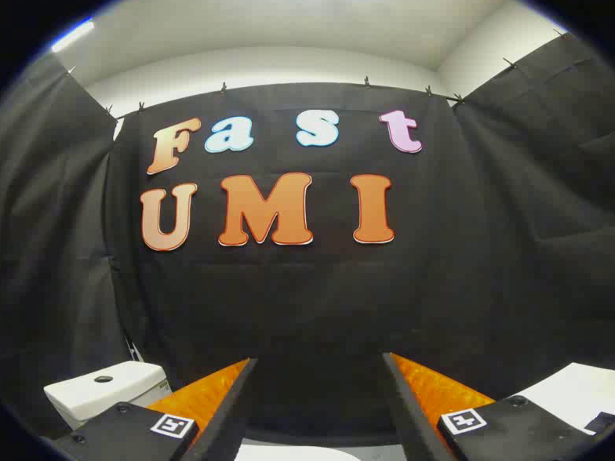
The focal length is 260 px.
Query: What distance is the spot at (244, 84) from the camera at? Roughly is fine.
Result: 157 cm
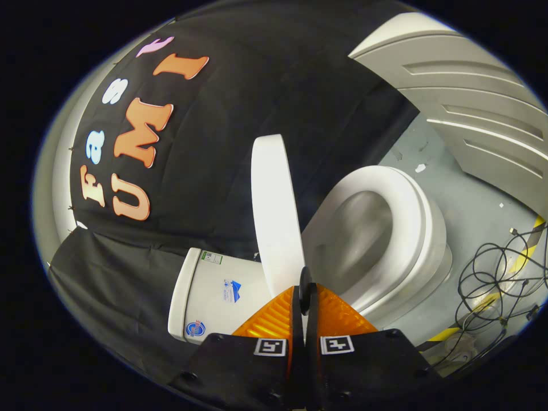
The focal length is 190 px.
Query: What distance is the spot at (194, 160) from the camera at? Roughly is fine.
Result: 103 cm
